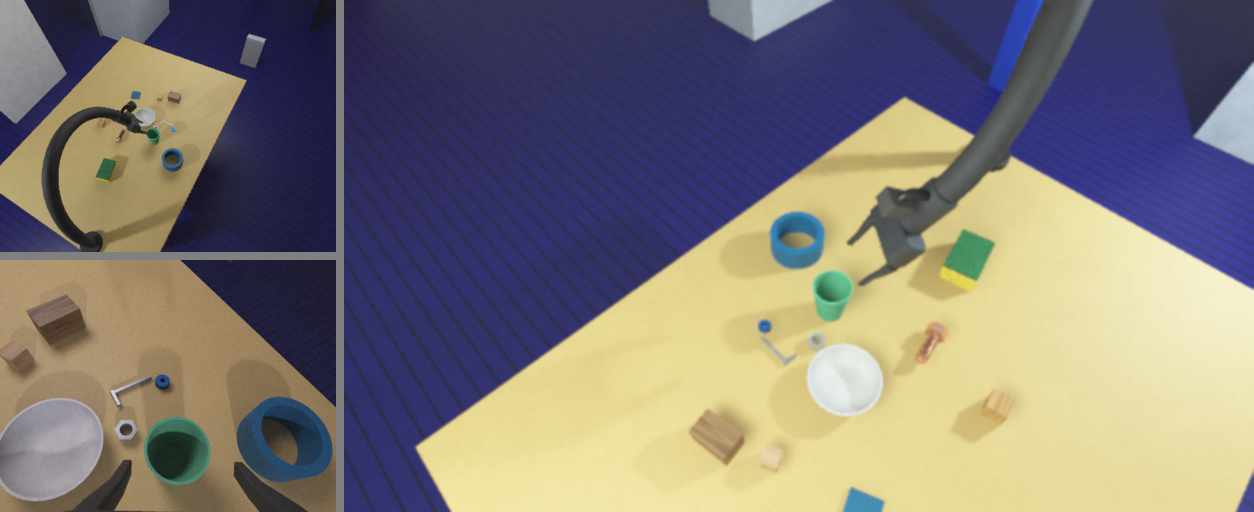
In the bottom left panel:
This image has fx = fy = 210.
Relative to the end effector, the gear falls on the left.
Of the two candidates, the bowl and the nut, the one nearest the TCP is the nut.
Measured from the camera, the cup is 11.1 inches away.
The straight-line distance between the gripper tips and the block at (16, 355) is 11.4 inches.
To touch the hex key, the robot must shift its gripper 2.8 inches left, 1.6 inches up and 7.1 inches forward.
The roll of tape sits 9.2 inches from the gripper's fingertips.
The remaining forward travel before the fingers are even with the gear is 7.6 inches.
